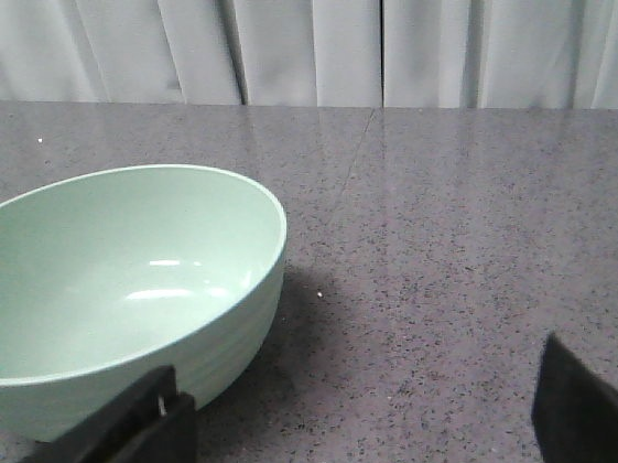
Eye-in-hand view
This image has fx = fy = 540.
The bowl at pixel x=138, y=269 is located 313 millimetres from the end effector's fingertips.
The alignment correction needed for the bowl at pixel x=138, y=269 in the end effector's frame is 155 millimetres to the left and 77 millimetres down.
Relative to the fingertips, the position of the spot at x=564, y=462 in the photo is lower.
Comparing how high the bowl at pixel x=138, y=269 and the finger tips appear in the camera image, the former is higher.
